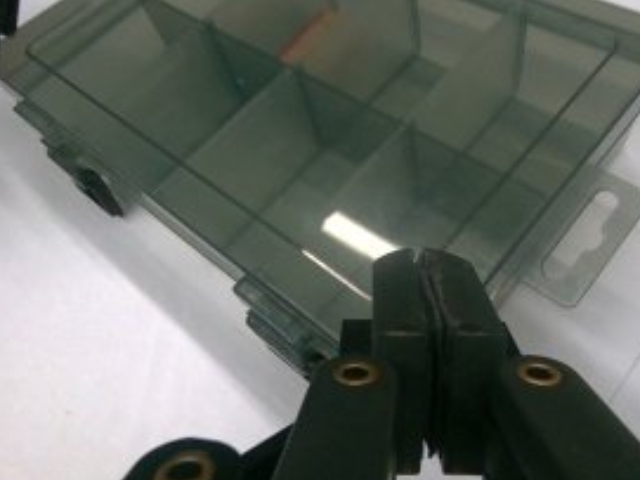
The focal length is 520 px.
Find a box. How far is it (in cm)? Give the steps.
Location: (327, 128)
Opposite edges: (76, 185), (634, 185)
Span in the image = 634 - 76 = 558 px
Actual span ~ 18.6 cm
Depth = focal length * actual span / span in the image = 520 * 18.6 / 558 = 17.3 cm
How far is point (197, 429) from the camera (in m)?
0.162
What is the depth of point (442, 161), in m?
0.151
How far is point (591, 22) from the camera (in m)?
0.155
